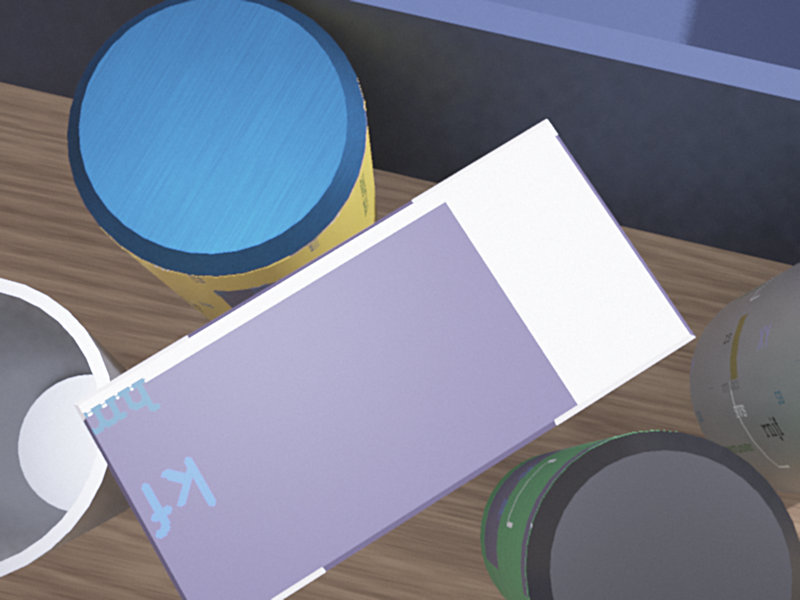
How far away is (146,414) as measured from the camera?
14.7 cm

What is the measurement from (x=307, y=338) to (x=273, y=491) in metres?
0.023

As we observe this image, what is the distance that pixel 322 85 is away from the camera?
217 millimetres

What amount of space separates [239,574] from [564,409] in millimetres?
53

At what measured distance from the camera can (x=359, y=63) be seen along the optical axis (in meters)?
0.256

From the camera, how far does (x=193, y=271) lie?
0.213 metres

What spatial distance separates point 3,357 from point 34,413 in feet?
0.133

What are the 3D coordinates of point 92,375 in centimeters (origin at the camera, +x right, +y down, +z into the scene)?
(-10.0, 2.5, 32.5)

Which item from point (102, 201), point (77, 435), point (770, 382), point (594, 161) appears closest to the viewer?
point (102, 201)

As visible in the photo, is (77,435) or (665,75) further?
(77,435)

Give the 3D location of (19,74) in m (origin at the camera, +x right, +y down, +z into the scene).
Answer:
(-0.127, -0.075, 0.334)

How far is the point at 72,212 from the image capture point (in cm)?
33.9

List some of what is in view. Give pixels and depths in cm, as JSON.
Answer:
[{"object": "box", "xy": [381, 375], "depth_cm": 14.8}]

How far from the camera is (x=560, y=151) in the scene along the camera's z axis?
154mm

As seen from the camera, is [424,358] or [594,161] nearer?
[424,358]

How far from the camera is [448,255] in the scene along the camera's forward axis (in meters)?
0.151

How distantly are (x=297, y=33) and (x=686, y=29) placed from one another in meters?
0.179

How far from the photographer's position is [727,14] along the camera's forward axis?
347 mm
